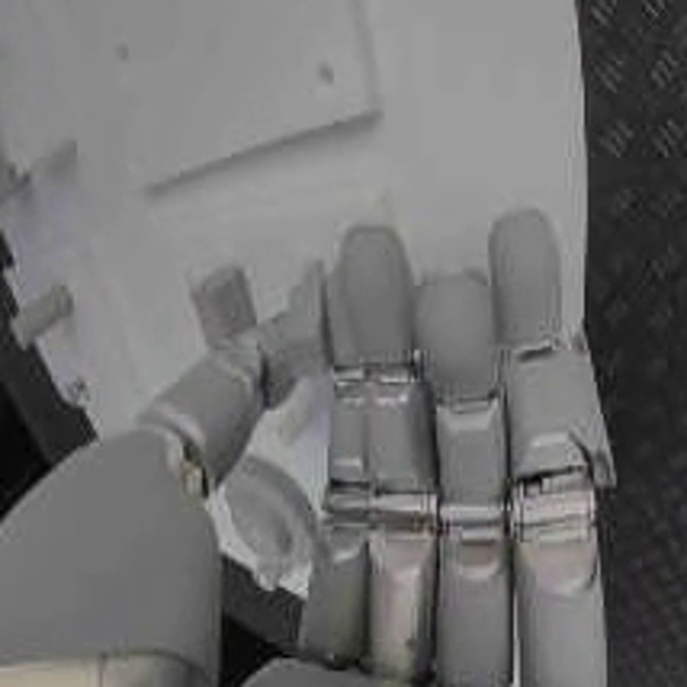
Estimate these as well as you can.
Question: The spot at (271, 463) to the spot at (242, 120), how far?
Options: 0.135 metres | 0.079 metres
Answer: 0.135 metres

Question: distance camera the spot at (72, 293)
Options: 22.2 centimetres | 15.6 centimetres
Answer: 22.2 centimetres

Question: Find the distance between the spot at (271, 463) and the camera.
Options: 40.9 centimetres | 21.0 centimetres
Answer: 21.0 centimetres

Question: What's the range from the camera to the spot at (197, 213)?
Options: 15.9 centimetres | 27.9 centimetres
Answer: 15.9 centimetres

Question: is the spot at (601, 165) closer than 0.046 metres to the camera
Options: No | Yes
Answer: No

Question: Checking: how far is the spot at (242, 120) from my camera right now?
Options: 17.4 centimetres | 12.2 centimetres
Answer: 12.2 centimetres

